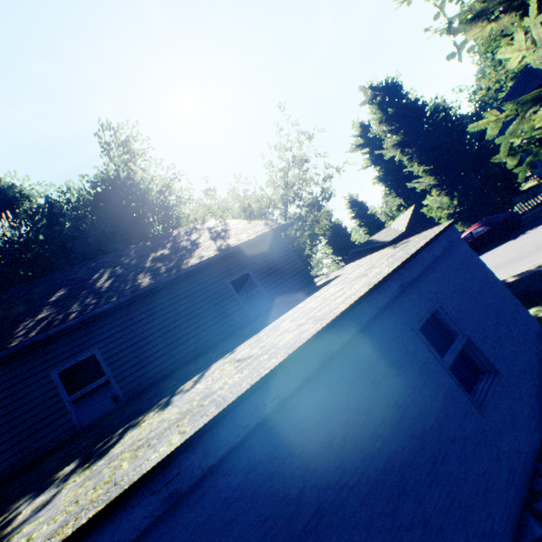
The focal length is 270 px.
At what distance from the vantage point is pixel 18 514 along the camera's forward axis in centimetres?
306

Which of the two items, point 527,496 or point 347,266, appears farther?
point 347,266

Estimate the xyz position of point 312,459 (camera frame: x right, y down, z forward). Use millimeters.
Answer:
(458, 2059, 2961)

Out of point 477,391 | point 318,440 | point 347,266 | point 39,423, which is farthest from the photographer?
point 347,266

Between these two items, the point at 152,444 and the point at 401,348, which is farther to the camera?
the point at 401,348

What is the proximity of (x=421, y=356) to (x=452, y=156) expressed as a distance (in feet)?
72.0

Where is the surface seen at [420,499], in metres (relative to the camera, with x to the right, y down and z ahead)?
(1.75, 2.68, 3.18)

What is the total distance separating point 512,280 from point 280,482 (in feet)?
31.2

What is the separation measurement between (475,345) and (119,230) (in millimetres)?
20638

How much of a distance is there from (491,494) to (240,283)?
11.5 meters

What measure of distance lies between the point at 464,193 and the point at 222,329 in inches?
853

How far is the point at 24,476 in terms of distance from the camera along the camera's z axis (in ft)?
15.8

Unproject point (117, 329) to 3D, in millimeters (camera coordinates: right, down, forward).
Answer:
(-4150, 1589, 7316)

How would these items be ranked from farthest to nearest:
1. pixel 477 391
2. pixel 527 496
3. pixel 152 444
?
pixel 477 391, pixel 527 496, pixel 152 444

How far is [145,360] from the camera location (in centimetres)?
723

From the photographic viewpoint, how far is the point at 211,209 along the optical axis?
770 inches

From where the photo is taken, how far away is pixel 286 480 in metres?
2.78

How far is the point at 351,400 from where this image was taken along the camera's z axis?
11.2 feet

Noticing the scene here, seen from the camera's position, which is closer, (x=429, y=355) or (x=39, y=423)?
(x=429, y=355)

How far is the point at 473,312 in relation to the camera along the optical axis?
5062mm

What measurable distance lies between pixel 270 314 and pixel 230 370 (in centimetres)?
358

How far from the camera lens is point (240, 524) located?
2.50m

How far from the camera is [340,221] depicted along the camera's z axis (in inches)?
2008
